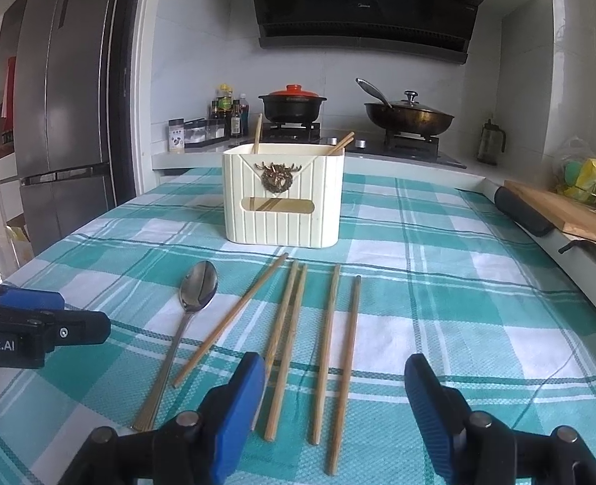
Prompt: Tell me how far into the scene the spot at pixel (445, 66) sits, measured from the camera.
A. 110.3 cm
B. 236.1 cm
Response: A

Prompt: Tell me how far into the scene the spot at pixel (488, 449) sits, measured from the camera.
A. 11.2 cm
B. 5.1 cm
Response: B

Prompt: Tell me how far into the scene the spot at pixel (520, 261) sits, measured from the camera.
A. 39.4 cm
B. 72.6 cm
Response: A

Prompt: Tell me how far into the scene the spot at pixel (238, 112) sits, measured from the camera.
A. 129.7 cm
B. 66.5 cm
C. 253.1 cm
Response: A

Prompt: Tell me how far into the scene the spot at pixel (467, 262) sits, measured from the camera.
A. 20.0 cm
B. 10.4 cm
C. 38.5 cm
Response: C

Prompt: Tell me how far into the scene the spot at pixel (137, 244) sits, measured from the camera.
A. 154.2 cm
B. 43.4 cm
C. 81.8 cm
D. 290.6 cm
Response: B

